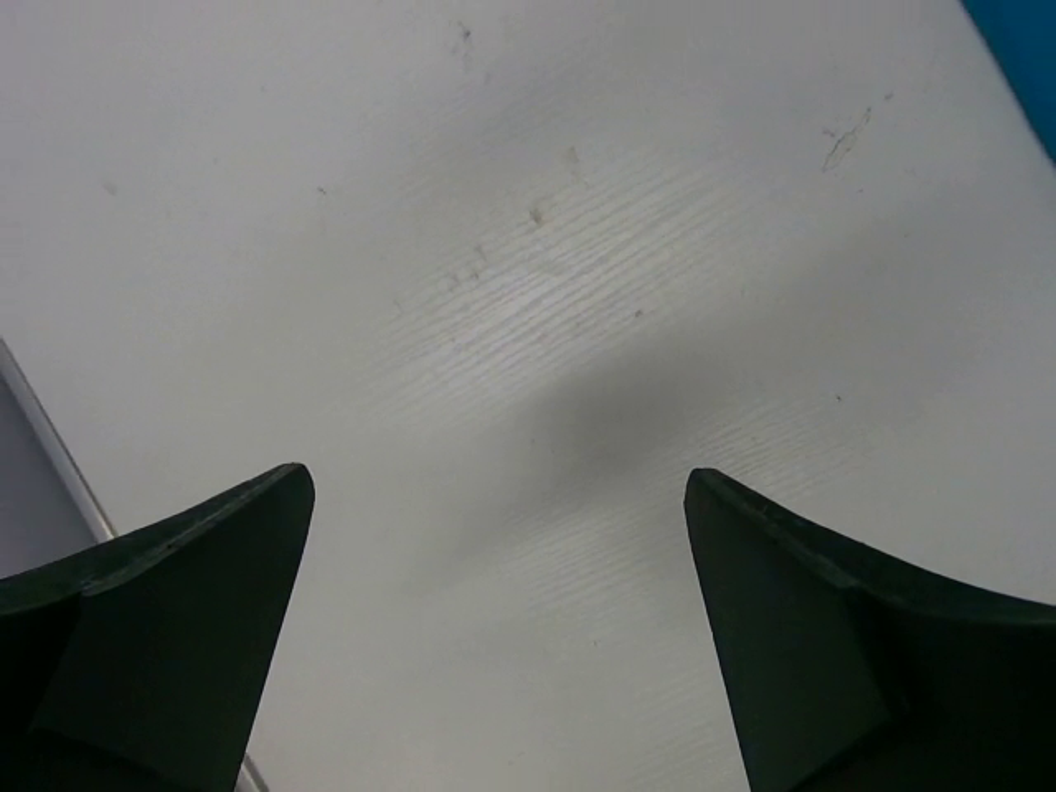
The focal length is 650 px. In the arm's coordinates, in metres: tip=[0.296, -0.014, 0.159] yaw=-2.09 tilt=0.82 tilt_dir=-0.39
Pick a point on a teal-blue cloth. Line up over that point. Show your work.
Teal-blue cloth: at (1017, 28)
Going straight down, the gripper lands at: (555, 421)
Error right in the picture: about 0.178 m
Error up in the picture: about 0.155 m
Picture right, in the arm's axes = (cos(yaw), sin(yaw)) = (cos(-2.09), sin(-2.09)) = (-0.496, -0.868)
Picture up, in the arm's axes = (-sin(yaw), cos(yaw)) = (0.868, -0.496)
Move = error right * picture right + error up * picture up = 0.178 * (-0.496, -0.868) + 0.155 * (0.868, -0.496) = (0.046, -0.231) m
Target = tip + move = (0.296, -0.014) + (0.046, -0.231) = (0.342, -0.245) m
Length of the move = sqrt(0.046^2 + (-0.231)^2) = 0.236 m
Lined up before moving (within 0.02 m)? 0.236 >= 0.02, so no
